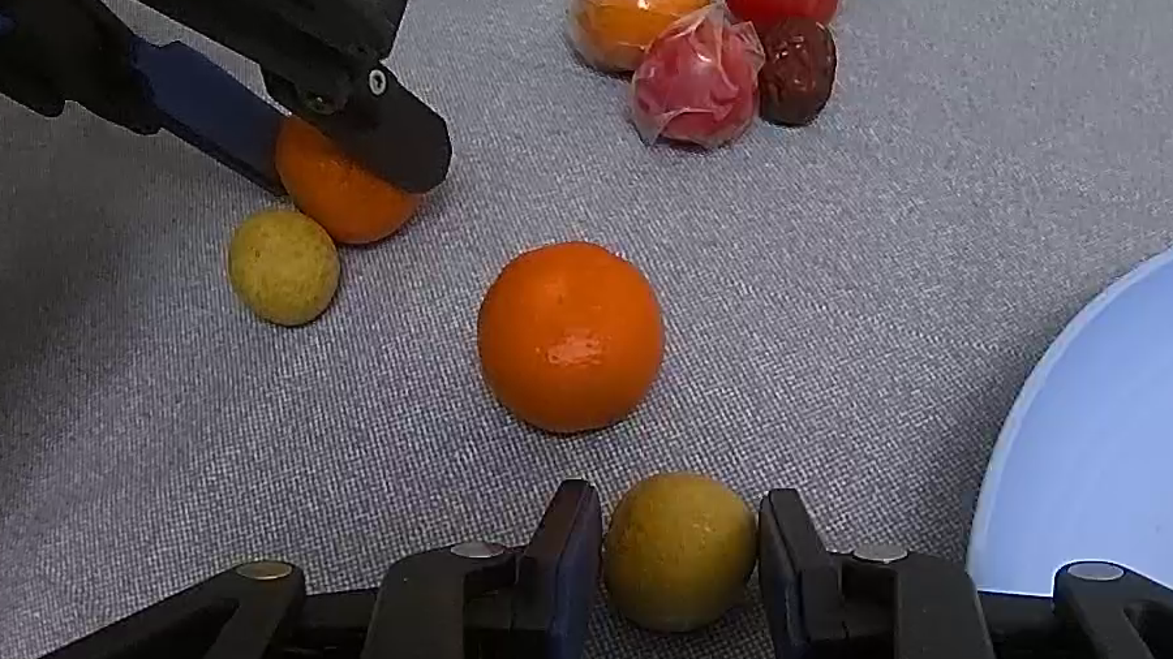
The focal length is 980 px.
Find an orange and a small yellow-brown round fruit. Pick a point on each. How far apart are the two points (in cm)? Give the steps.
Orange: at (571, 321), depth ≈ 18.4 cm
Small yellow-brown round fruit: at (679, 545), depth ≈ 13.1 cm
Offset in the image plane ≈ 3.5 cm
Depth offset = 18.4 - 13.1 = 5.3 cm
Distance = √(offset in the image plane² + depth offset²) = √(3.5² + 5.3²) = 6.4 cm
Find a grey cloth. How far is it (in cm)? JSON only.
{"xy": [28, 421], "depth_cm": 20.4}
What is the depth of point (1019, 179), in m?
0.24
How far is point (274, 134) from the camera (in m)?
0.22
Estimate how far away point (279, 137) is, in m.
0.22
